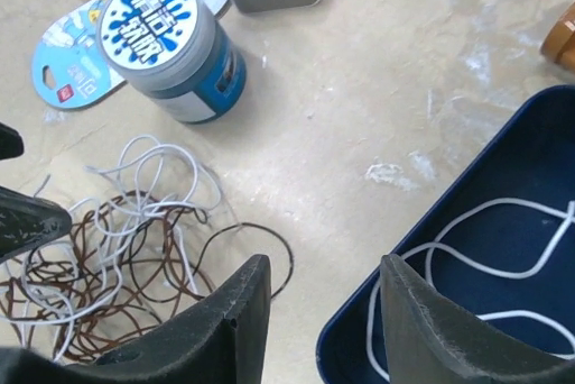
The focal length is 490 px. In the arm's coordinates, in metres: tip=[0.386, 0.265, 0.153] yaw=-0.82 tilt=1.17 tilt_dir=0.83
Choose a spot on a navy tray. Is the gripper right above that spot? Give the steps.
Navy tray: at (573, 152)
Spot straight below the gripper: (359, 292)
Offset right in the image ≈ 0.116 m
Offset up in the image ≈ 0.080 m
Image right, in the arm's axes = (cos(yaw), sin(yaw)) = (cos(-0.82), sin(-0.82)) = (0.682, -0.731)
Image up, in the arm's axes = (-sin(yaw), cos(yaw)) = (0.731, 0.682)
Move = offset right × image right + offset up × image up = 0.116 × (0.682, -0.731) + 0.080 × (0.731, 0.682) = (0.138, -0.030) m
New position = tip + move = (0.386, 0.265) + (0.138, -0.030) = (0.524, 0.235) m
Length of the move = √(0.138² + (-0.030)²) = 0.141 m
Lined up (within 0.02 m)? 0.141 ≥ 0.02, so no
